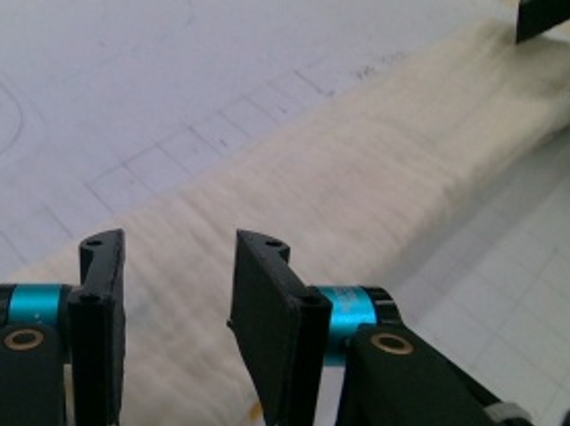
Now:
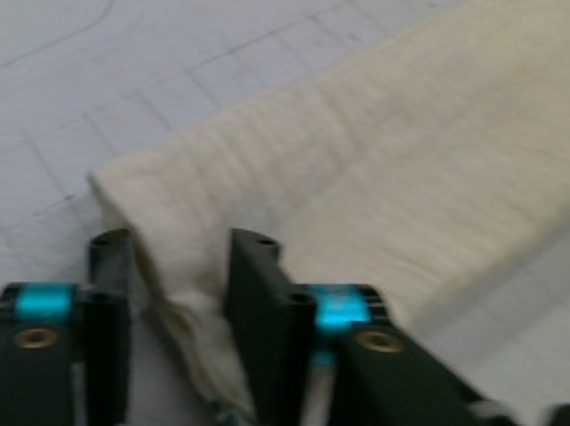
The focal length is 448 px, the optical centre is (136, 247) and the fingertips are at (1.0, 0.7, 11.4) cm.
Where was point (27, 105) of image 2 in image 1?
out of view
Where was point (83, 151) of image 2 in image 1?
out of view
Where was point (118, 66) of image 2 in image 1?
[28, 186]
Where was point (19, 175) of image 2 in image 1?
out of view
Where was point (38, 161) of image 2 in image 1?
out of view
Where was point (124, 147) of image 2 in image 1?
[34, 257]
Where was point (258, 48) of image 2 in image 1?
[145, 159]
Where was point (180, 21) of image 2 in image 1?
[79, 140]
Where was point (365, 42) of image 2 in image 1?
[232, 147]
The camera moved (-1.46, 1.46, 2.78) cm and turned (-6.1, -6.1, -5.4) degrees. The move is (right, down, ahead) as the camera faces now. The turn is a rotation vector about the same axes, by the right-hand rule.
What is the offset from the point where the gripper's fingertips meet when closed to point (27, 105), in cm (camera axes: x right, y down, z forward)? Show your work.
Same point in image 1: out of view, so can't triangulate
Estimated depth: about 14.1 cm
Right of the camera = (x - centre x) * depth / focal length = (27 - 136) * 14.1 / 448 = -3.4 cm
Down from the camera = (y - centre y) * depth / focal length = (105 - 247) * 14.1 / 448 = -4.5 cm
Offset = (right, down, depth) - fingertips = (-3.4, -4.5, 14.1) - (1.0, 0.7, 11.4) = (-4.4, -5.2, 2.7) cm
Is that point where the fingertips would close? no
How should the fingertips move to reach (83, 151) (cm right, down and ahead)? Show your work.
Same point in image 1: out of view, so can't triangulate
Estimated depth: about 13.5 cm
Right of the camera = (x - centre x) * depth / focal length = (83 - 136) * 13.5 / 448 = -1.6 cm
Down from the camera = (y - centre y) * depth / focal length = (151 - 247) * 13.5 / 448 = -2.9 cm
Offset = (right, down, depth) - fingertips = (-1.6, -2.9, 13.5) - (1.0, 0.7, 11.4) = (-2.6, -3.6, 2.1) cm
Is that point where the fingertips would close? no
